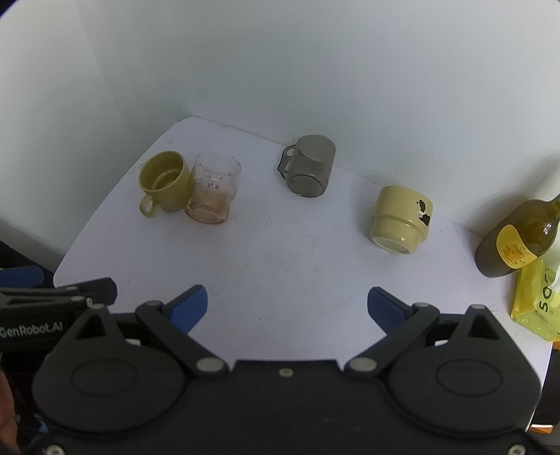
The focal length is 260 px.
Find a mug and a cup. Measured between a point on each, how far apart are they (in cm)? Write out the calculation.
Mug: pixel (294, 169), depth ~ 39.8 cm
Cup: pixel (164, 177), depth ~ 42.3 cm
Difference across the image ~ 22.9 cm
Depth difference = 42.3 - 39.8 = 2.5 cm
Straight-line distance = sqrt(difference across the image**2 + depth difference**2) = sqrt(22.9**2 + 2.5**2) = 23.0 cm
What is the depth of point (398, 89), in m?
0.281
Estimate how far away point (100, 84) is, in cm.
50.3
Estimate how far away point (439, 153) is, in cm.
32.6
